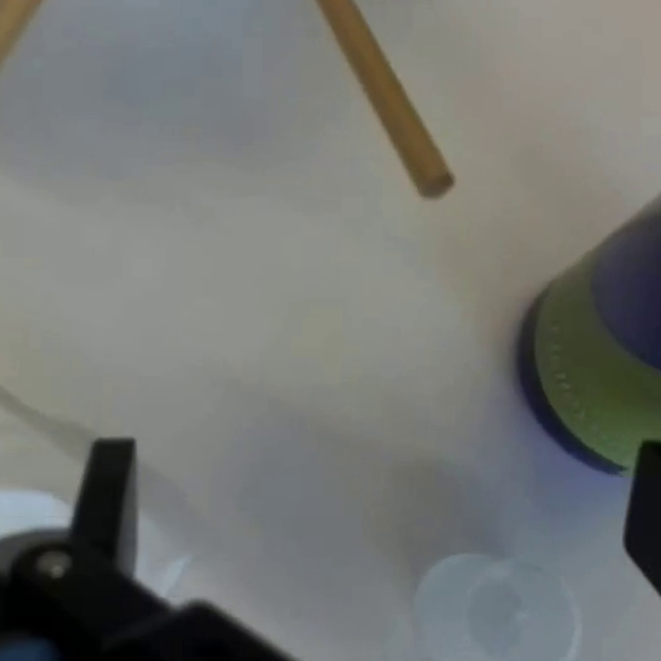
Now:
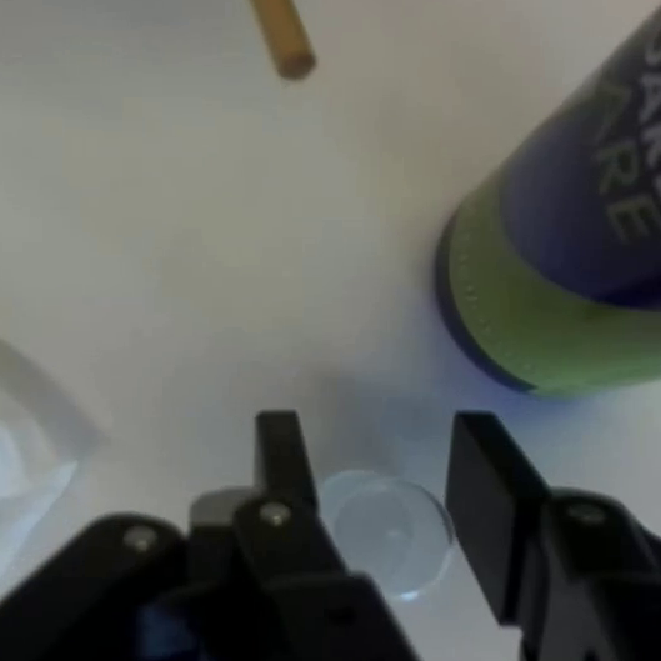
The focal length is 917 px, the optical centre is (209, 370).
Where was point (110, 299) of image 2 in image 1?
[208, 397]
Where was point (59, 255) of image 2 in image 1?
[157, 357]
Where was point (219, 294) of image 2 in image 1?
[311, 389]
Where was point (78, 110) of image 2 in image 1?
[170, 221]
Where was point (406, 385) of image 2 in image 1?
[497, 472]
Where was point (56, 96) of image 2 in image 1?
[149, 209]
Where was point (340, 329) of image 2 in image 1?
[429, 419]
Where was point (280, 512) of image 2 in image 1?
on the gripper
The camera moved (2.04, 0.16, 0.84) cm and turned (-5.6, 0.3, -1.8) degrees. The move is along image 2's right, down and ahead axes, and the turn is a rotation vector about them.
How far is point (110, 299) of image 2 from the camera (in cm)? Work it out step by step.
Match in image 1: (208, 397)
Lens distortion: small
With the camera's turn undone = (208, 397) rotated by (5.6, -0.3, 1.8) degrees = (204, 307)
Parallax in x = 204 - 110 = 94 px
Pixels from centre = 204 - 209 = -5 px
Depth = (focal length × move right - pixels from centre × move ahead) / parallax = (917 × 2.04 - (-5) × 0.84) / 94 = (1870.68 - (-4.2)) / 94 = 1874.88 / 94 = 19.9 cm
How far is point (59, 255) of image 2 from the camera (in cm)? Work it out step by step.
Match in image 1: (157, 357)
Lens distortion: small
With the camera's turn undone = (157, 357) rotated by (5.6, -0.3, 1.8) degrees = (154, 265)
Parallax in x = 154 - 59 = 95 px
Pixels from centre = 154 - 209 = -55 px
Depth = (focal length × move right - pixels from centre × move ahead) / parallax = (917 × 2.04 - (-55) × 0.84) / 95 = (1870.68 - (-46.2)) / 95 = 1916.88 / 95 = 20.2 cm
